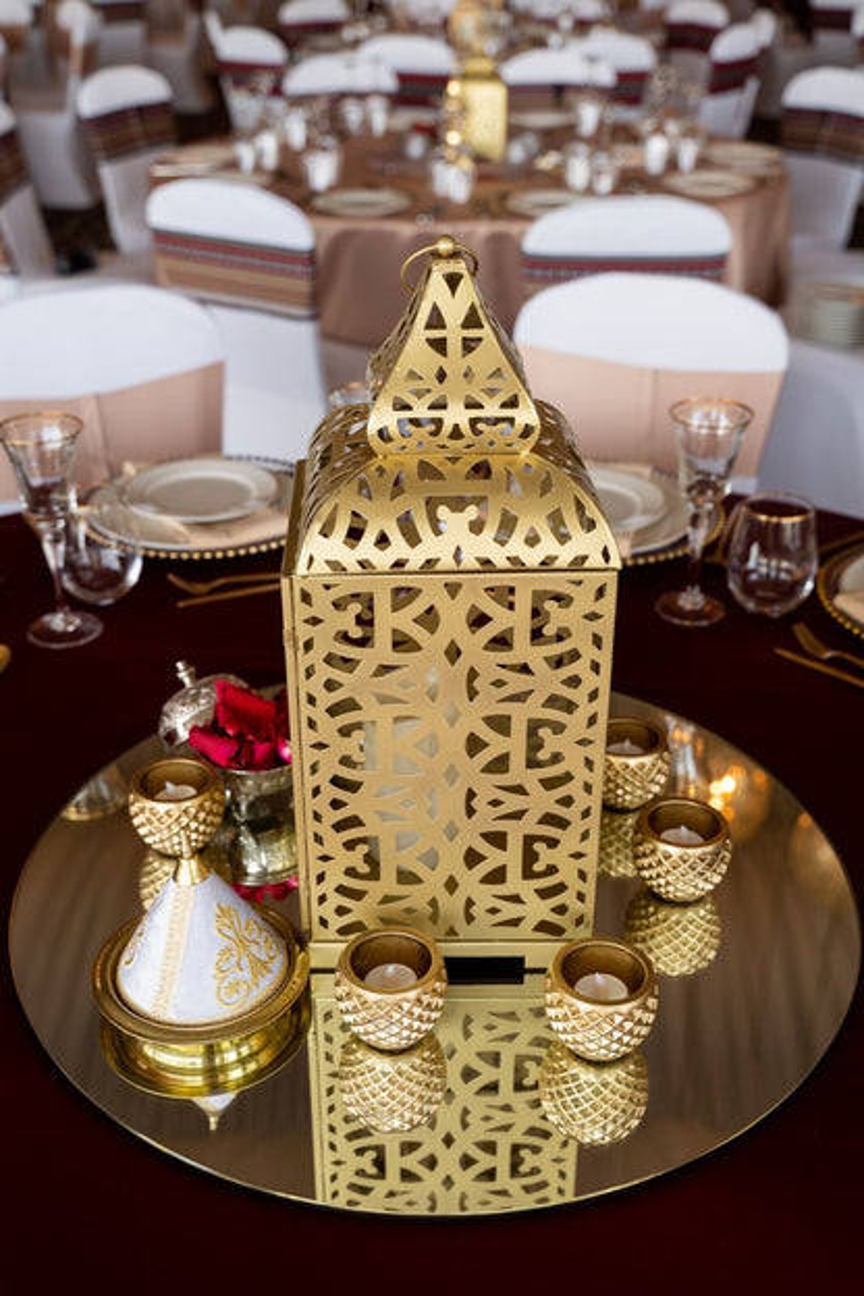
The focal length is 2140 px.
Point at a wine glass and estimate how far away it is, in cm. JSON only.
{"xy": [703, 493], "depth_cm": 207.8}
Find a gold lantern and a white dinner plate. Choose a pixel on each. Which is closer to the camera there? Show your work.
Gold lantern: pixel (445, 649), depth ≈ 154.2 cm
White dinner plate: pixel (200, 489), depth ≈ 226.9 cm
Comparison: 154.2 < 226.9
Closer to the camera: gold lantern
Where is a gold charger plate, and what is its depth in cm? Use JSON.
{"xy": [214, 532], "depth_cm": 217.2}
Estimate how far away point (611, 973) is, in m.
1.553
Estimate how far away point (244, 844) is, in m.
1.742
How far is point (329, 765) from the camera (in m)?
1.565
